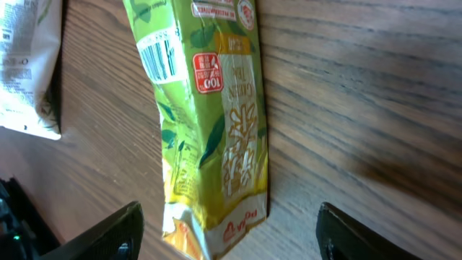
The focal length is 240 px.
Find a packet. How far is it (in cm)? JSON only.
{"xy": [196, 35], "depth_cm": 8.9}
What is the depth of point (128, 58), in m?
0.190
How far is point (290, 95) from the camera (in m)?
0.121
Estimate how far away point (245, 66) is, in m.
0.110
